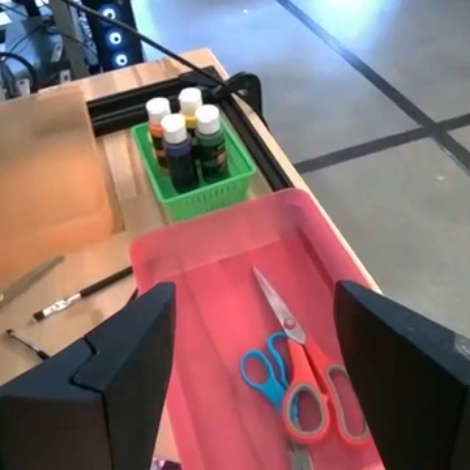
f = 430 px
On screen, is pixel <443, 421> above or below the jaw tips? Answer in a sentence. In the photo, pixel <443, 421> is below the jaw tips.
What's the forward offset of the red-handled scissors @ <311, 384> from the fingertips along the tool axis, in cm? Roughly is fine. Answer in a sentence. The red-handled scissors @ <311, 384> lies ahead of the gripper tips, along the gripper axis, by 19 centimeters.
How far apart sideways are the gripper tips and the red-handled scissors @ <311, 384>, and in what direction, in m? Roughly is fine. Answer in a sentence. The TCP must translate sideways to align with the red-handled scissors @ <311, 384>, by 0.06 meters right.
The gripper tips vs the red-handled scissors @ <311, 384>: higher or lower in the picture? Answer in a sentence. In the picture, the gripper tips appear higher than the red-handled scissors @ <311, 384>.
